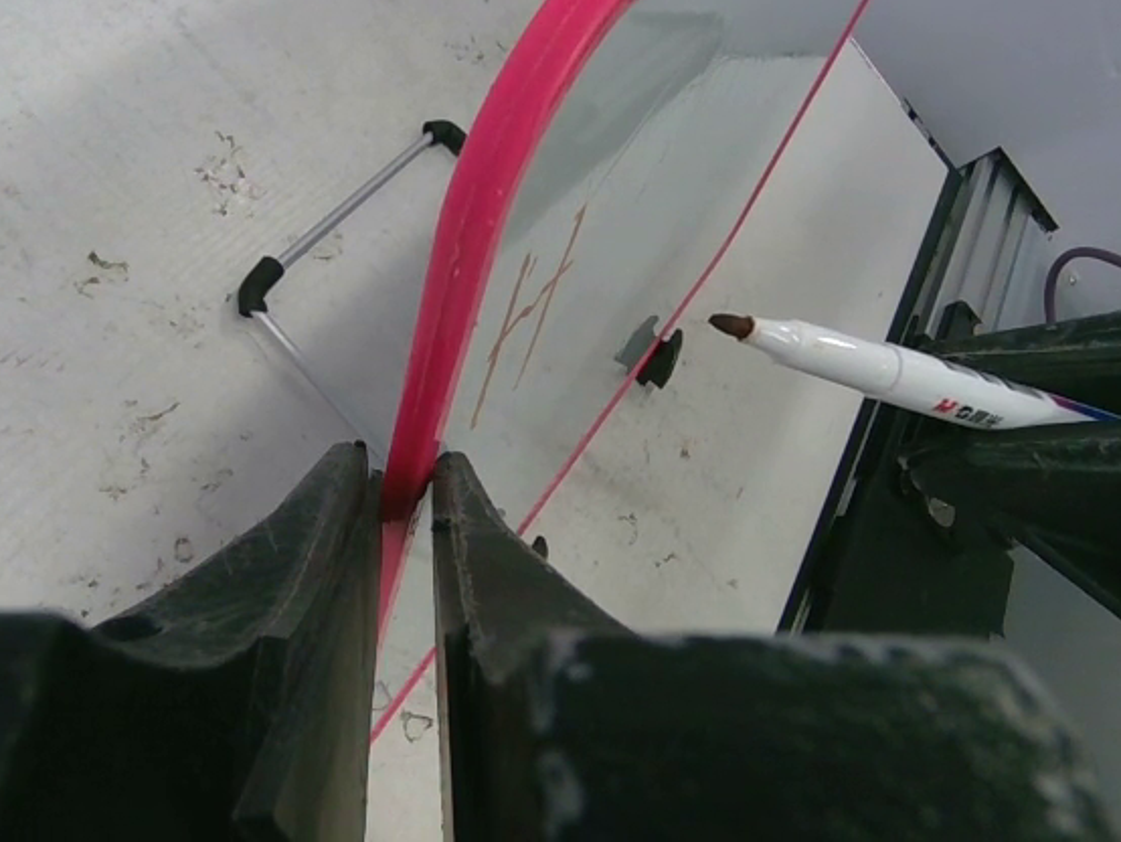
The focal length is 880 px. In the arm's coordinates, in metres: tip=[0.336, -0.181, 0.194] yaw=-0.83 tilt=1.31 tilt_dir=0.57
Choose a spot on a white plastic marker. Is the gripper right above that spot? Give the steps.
White plastic marker: pixel (905, 377)
Spot straight below the gripper: (136, 584)
Gap right in the picture: about 0.068 m
Gap up in the picture: about 0.014 m
Picture right, in the arm's axes = (cos(yaw), sin(yaw)) = (cos(-0.83), sin(-0.83)) = (0.675, -0.738)
Picture up, in the arm's axes = (-sin(yaw), cos(yaw)) = (0.738, 0.675)
Move = gap right * picture right + gap up * picture up = 0.068 * (0.675, -0.738) + 0.014 * (0.738, 0.675) = (0.056, -0.041) m
New position = tip + move = (0.336, -0.181) + (0.056, -0.041) = (0.392, -0.222) m
Distance to move = sqrt(0.056^2 + (-0.041)^2) = 0.069 m
Lined up (within 0.02 m)? 0.069 >= 0.02, so no
